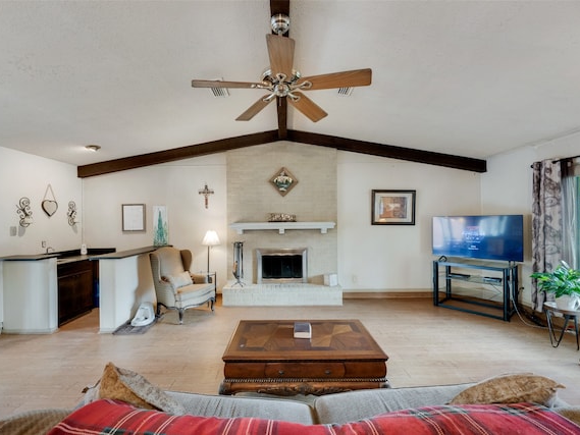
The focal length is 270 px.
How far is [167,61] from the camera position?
2.24 metres

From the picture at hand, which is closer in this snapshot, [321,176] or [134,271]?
[134,271]

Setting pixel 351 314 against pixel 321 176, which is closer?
pixel 351 314

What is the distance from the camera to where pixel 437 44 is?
207cm

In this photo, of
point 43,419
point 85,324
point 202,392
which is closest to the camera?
point 43,419

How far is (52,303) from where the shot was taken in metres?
3.34

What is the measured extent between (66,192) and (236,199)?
2.84 metres

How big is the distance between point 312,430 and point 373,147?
182 inches

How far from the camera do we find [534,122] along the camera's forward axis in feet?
10.6

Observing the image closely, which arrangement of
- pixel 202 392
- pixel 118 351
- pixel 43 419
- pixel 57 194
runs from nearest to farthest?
pixel 43 419, pixel 202 392, pixel 118 351, pixel 57 194

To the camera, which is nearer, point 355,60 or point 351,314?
point 355,60

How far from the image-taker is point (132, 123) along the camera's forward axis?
3.32 m

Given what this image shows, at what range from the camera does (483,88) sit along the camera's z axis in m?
2.61

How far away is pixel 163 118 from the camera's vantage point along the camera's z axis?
334 cm

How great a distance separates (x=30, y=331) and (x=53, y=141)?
2436 mm

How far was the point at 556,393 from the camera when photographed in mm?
898

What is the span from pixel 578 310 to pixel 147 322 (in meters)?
4.92

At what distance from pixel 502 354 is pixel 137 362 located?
3.68 m

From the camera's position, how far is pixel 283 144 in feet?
16.2

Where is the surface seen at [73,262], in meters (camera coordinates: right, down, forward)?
(-3.11, 0.64, 3.80)

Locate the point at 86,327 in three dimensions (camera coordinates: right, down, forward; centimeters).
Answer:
(-270, 145, 350)

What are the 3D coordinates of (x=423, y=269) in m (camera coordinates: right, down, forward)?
(2.39, 0.94, 5.00)

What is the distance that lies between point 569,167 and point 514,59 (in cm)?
220
